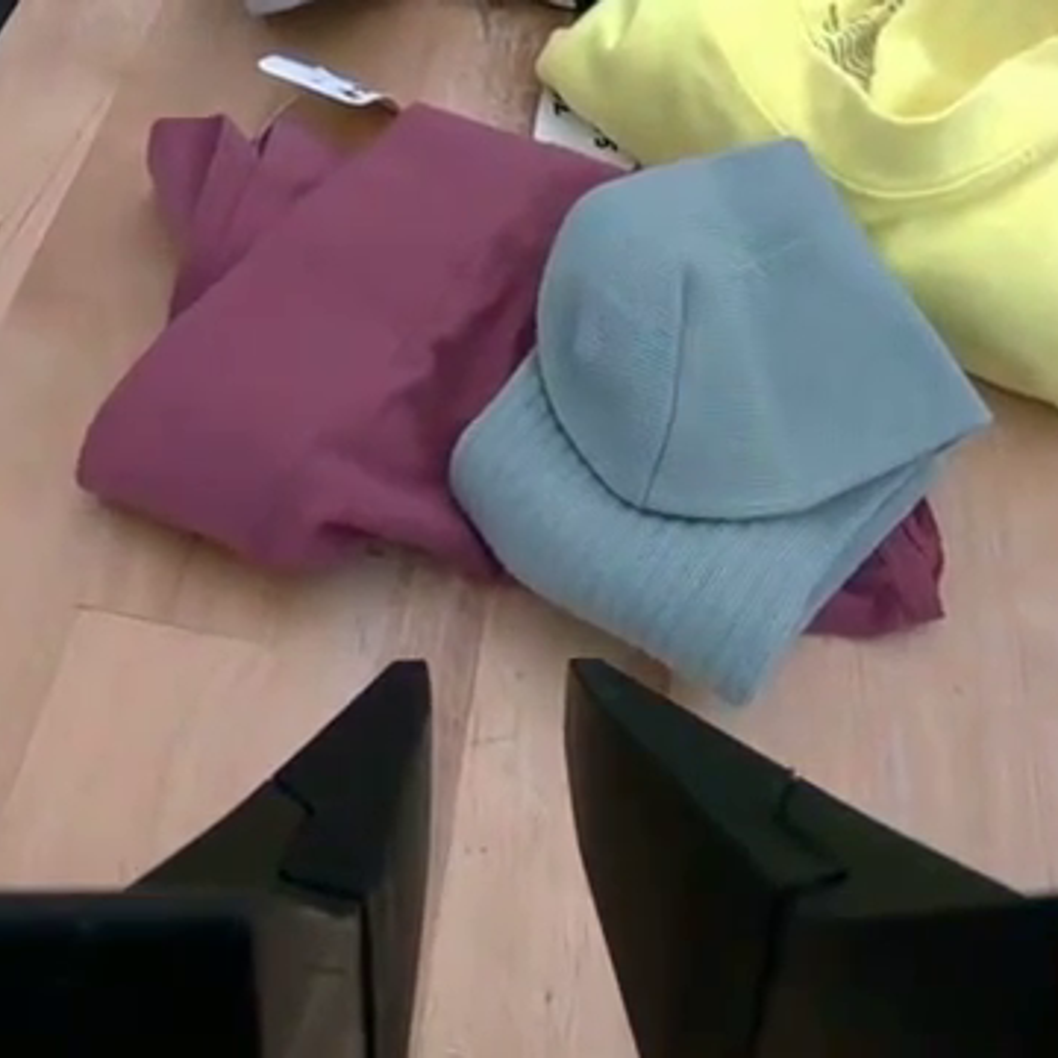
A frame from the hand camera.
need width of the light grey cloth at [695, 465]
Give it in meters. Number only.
0.11
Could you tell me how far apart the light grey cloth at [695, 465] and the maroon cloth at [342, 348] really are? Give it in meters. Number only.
0.08
